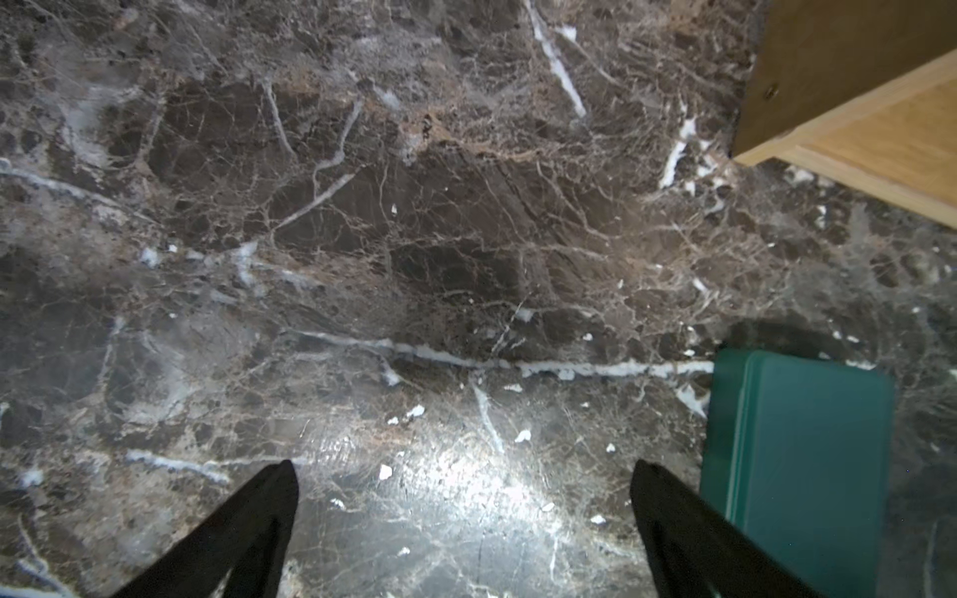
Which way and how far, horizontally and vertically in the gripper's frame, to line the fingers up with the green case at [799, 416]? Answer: right by 15.1 centimeters and down by 3.0 centimeters
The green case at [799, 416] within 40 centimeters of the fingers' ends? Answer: yes
